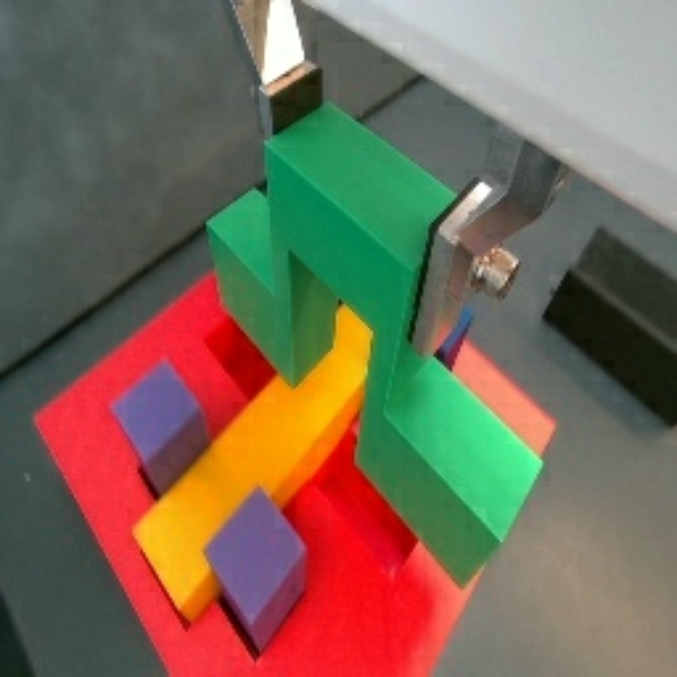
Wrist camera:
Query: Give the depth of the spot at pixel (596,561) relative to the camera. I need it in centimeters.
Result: 28.0
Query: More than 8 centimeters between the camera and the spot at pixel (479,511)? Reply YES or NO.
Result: YES
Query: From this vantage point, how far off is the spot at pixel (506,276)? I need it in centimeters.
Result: 10.3
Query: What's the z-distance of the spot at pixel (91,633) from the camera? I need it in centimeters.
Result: 24.2
